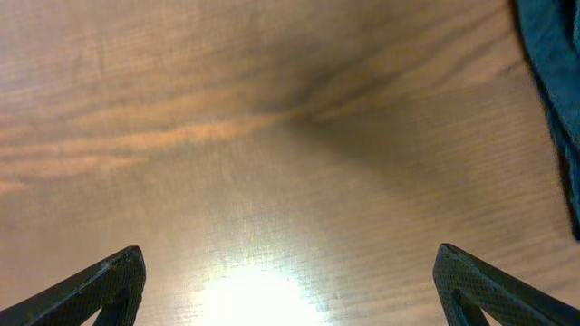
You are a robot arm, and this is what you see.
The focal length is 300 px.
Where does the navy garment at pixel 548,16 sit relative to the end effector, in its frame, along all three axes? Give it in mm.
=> right by 187 mm; up by 79 mm; forward by 164 mm
